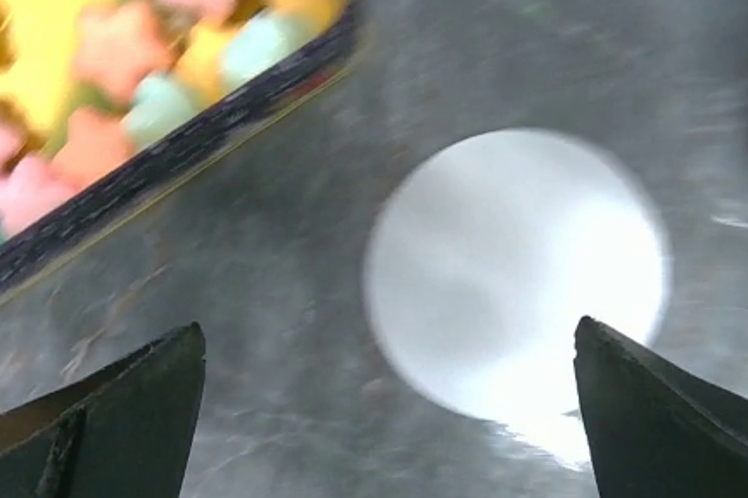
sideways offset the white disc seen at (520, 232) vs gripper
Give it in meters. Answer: right: 0.036
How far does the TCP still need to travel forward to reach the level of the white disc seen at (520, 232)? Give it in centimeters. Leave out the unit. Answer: 4.2
